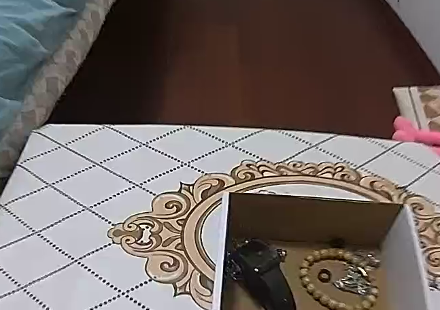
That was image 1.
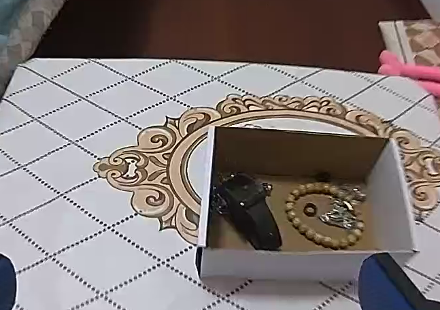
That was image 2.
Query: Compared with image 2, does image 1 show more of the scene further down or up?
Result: up
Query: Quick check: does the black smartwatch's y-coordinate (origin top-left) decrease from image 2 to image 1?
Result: no
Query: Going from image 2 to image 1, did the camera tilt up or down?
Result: up
